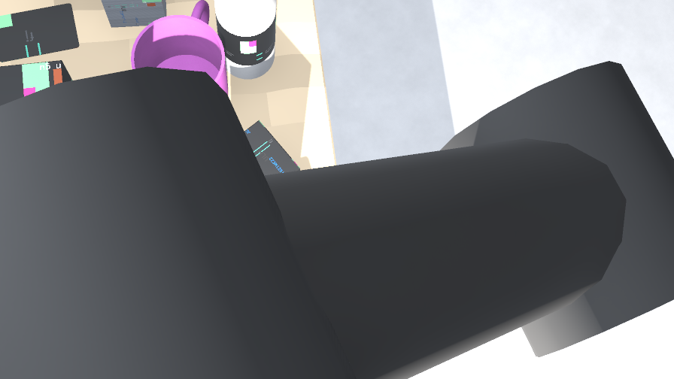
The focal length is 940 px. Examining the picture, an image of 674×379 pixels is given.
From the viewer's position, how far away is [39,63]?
0.85 m

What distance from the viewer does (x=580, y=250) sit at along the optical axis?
394 millimetres

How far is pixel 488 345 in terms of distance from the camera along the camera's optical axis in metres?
1.76

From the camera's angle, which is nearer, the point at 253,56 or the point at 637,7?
the point at 253,56

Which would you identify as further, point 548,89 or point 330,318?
point 548,89

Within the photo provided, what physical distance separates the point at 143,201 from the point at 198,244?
1.7cm

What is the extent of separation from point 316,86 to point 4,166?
0.82 m

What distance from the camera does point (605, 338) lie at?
178.5 centimetres

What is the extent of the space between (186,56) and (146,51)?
0.07m

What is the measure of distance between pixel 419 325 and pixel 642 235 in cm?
16.9

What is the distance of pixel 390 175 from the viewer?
328 mm

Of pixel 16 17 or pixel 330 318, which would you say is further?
pixel 16 17

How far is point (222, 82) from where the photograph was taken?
3.092ft

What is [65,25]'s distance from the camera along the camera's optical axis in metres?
1.02

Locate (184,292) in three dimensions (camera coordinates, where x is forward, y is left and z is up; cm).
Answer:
(22.1, 3.6, -2.4)

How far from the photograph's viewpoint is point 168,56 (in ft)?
3.34

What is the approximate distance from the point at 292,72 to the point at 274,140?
0.14m

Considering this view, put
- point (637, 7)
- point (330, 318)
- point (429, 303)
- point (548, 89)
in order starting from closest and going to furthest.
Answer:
point (330, 318) < point (429, 303) < point (548, 89) < point (637, 7)

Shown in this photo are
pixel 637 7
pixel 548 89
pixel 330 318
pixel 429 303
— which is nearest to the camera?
pixel 330 318

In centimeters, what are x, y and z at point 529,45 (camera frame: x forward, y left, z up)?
(192.6, -39.6, 29.7)

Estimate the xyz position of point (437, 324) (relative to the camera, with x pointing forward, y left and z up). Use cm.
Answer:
(31.5, -3.4, -4.6)

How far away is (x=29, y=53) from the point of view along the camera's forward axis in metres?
1.01

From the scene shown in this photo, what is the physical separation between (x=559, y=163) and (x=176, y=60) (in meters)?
0.68
